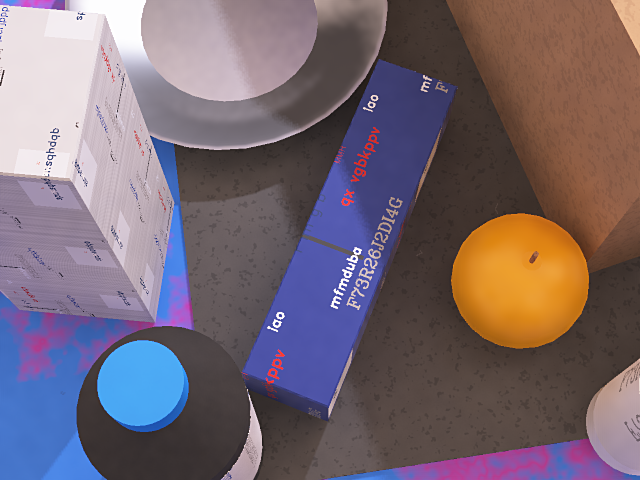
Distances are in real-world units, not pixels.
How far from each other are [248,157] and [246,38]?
0.074 m

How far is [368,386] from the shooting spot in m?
0.509

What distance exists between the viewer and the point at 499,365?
51.3 centimetres

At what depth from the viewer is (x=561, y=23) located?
0.441 metres

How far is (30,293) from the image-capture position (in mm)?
492

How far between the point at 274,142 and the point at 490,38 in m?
0.131

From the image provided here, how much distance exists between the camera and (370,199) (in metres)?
0.503

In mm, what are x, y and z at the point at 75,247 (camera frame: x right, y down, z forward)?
(-103, 3, 416)

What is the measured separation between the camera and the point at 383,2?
0.561 metres

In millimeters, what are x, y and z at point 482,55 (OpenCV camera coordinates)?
(91, -104, 557)

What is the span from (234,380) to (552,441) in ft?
0.631

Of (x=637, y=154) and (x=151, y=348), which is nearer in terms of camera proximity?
(x=151, y=348)

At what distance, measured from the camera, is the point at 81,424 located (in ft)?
1.261

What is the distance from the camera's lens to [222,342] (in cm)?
51.7

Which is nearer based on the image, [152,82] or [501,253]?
[501,253]

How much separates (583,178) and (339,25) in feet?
0.583

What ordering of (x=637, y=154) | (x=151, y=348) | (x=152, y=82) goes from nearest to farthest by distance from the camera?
(x=151, y=348)
(x=637, y=154)
(x=152, y=82)
